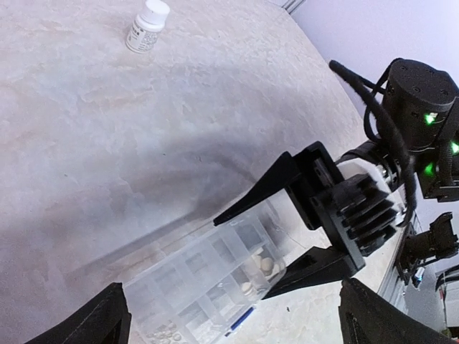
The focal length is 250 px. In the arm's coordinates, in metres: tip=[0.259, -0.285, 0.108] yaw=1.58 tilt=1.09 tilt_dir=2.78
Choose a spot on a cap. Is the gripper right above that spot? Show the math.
Cap: pixel (155, 11)
Where the gripper would land: (156, 298)
Error right in the image: about -0.062 m
Error up in the image: about 0.246 m
Image right, in the arm's axes = (cos(yaw), sin(yaw)) = (cos(1.58), sin(1.58)) = (-0.009, 1.000)
Image up, in the arm's axes = (-sin(yaw), cos(yaw)) = (-1.000, -0.009)
Move = error right * image right + error up * image up = -0.062 * (-0.009, 1.000) + 0.246 * (-1.000, -0.009) = (-0.245, -0.064) m
Target = tip + move = (0.259, -0.285) + (-0.245, -0.064) = (0.014, -0.349) m
Distance to move = sqrt((-0.245)^2 + (-0.064)^2) = 0.253 m
Lined up (within 0.02 m)? 0.253 >= 0.02, so no
